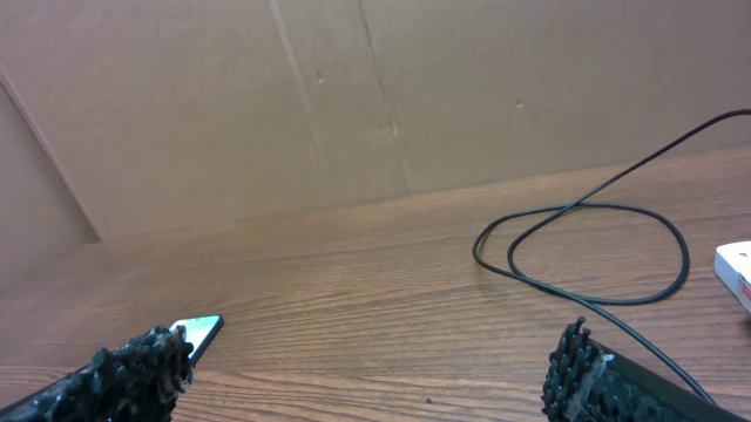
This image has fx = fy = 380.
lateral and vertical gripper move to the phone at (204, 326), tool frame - 8.1 inches left, 9.8 inches down
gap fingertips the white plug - 13.9 inches
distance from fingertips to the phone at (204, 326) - 16.9 inches
